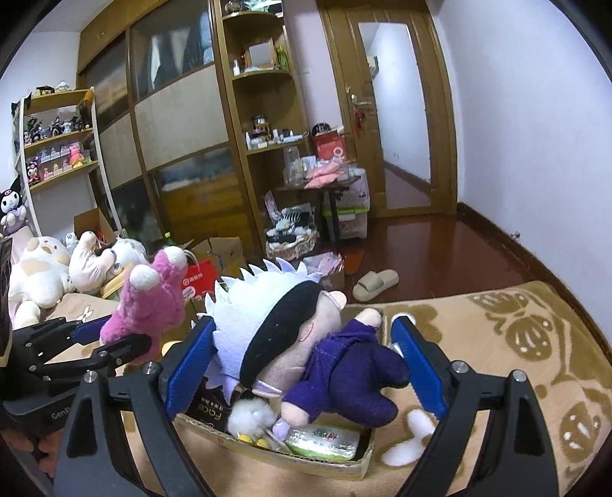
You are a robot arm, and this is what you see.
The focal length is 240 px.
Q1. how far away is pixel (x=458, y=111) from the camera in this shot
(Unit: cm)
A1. 131.8 centimeters.

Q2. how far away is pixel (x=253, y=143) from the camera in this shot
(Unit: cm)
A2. 113.9 centimeters.

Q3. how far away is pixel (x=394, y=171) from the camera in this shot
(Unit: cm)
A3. 170.4 centimeters.

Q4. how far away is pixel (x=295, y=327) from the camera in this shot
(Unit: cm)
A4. 10.1 centimeters.

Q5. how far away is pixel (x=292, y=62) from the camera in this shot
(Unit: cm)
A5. 105.9 centimeters.

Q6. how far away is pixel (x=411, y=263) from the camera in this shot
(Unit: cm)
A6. 124.6 centimeters.

